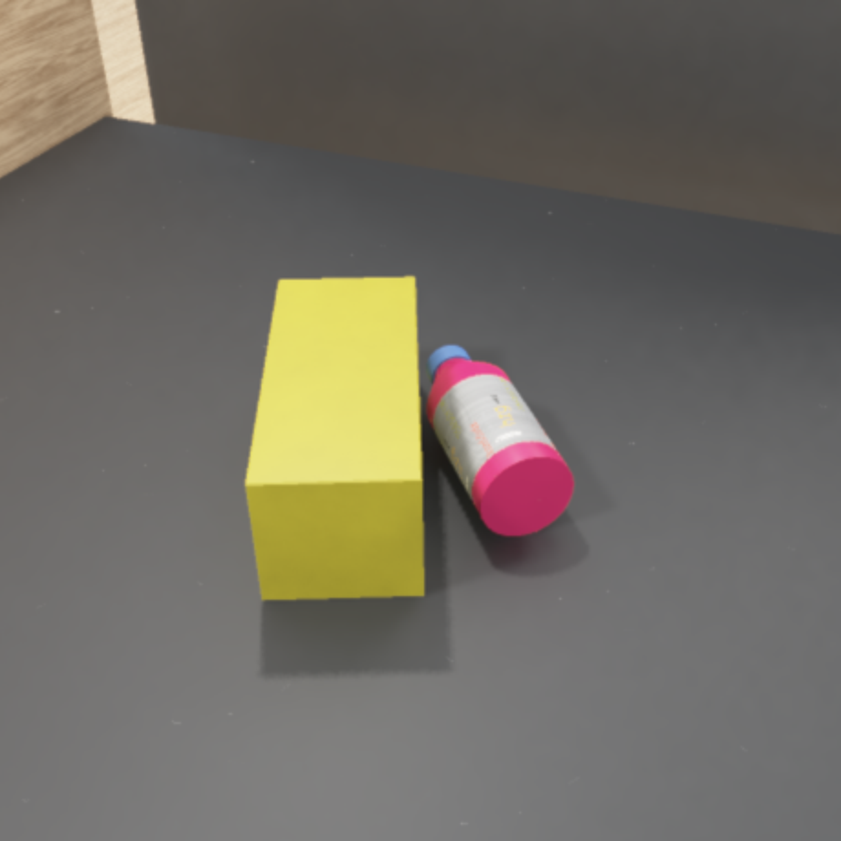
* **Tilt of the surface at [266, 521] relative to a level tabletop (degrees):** 90
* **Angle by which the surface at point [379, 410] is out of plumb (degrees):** 90
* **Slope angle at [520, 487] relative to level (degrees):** 90
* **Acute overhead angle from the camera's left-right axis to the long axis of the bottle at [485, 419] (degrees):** 73
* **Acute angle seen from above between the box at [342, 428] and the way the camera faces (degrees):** 0
